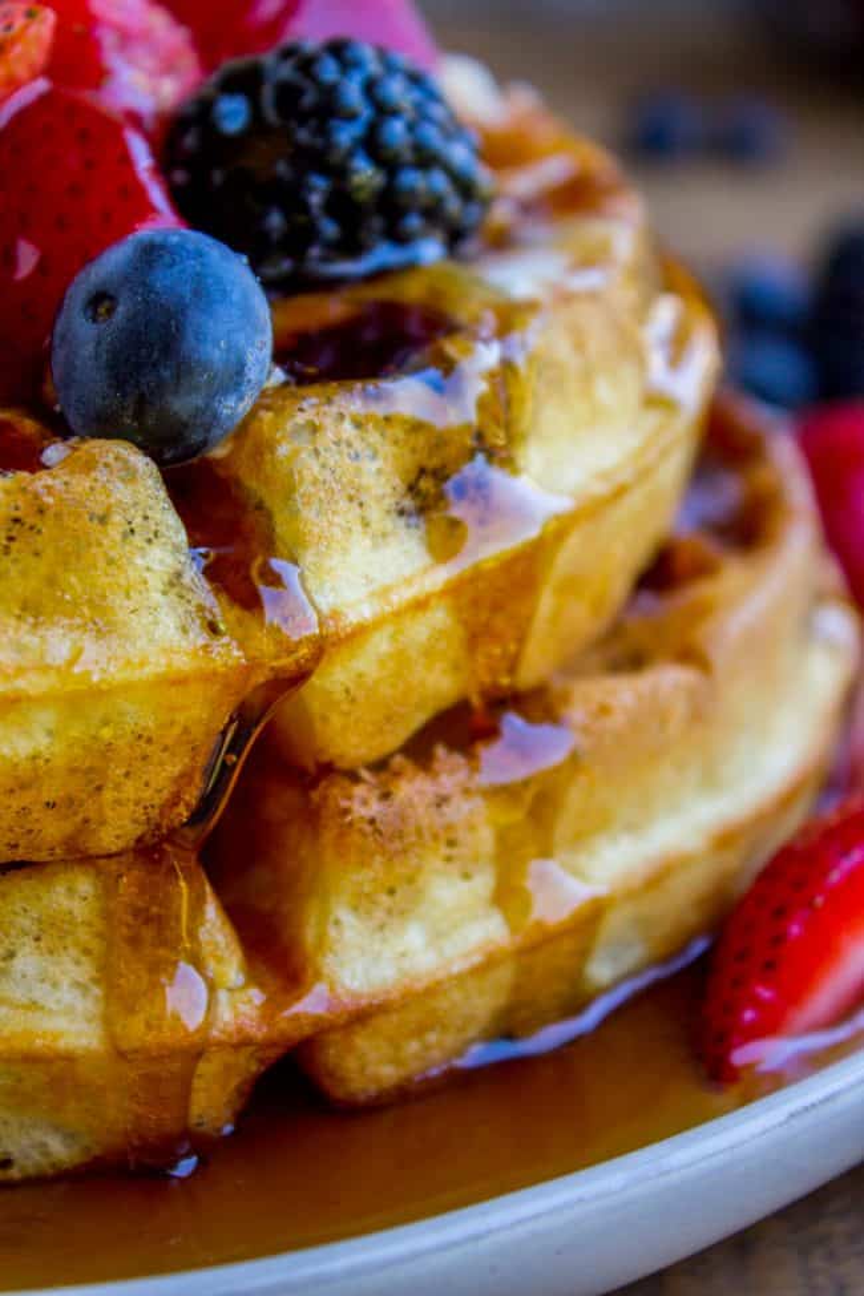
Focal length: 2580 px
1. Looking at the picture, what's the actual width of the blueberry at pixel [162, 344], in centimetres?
About 1.5cm, judging by the image.
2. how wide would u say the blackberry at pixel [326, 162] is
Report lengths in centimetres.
1.8cm or so.
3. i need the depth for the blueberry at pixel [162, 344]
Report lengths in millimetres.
Approximately 173mm.
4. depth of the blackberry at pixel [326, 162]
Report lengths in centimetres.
It's about 19.1cm away.
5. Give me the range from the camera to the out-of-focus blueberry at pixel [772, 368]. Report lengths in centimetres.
I'd estimate 35.9cm.
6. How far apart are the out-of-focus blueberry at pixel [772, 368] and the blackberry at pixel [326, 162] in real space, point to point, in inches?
I'd say 7.0in.
